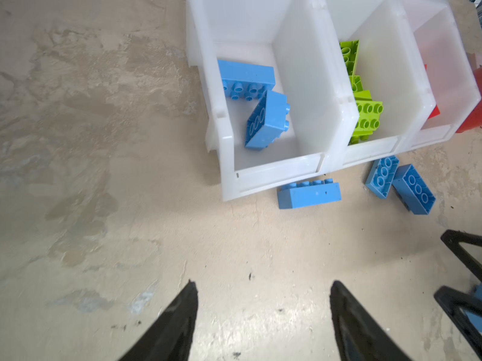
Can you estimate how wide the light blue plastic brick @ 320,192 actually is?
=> ~2.5 cm
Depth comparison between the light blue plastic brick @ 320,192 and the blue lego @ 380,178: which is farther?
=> The blue lego
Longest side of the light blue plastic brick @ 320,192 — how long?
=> ~7.0 cm
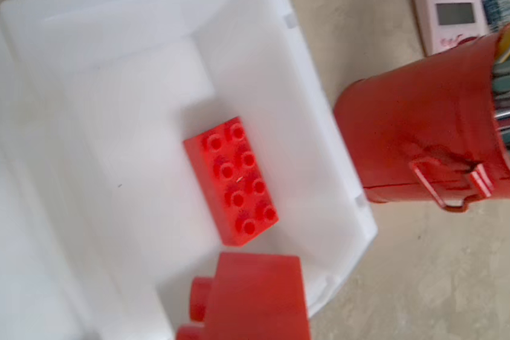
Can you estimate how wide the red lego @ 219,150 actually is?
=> ~3.4 cm
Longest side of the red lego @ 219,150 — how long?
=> ~6.4 cm
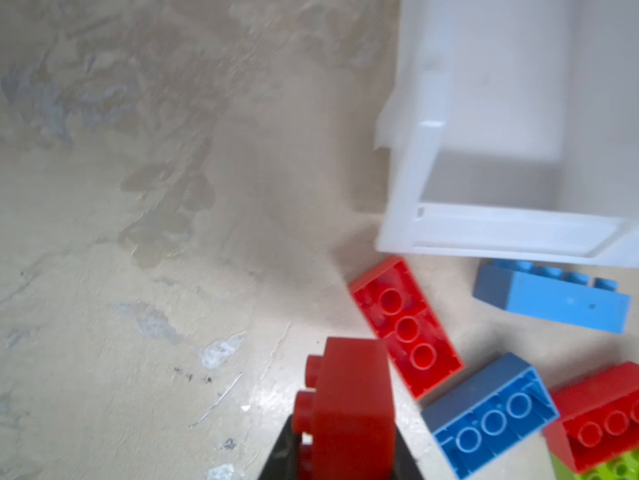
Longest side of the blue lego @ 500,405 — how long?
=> ~6.3 cm
